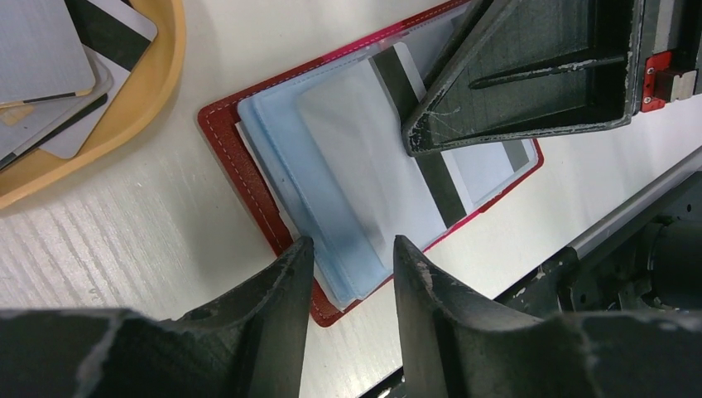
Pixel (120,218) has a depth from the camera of 5 inches.
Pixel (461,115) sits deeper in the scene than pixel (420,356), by 2 inches.
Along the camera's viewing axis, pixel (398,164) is 6 inches out.
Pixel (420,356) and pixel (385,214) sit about 3 inches from each other.
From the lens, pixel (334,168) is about 6 inches away.
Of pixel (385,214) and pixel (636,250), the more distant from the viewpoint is pixel (636,250).
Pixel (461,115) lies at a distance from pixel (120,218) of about 5 inches.
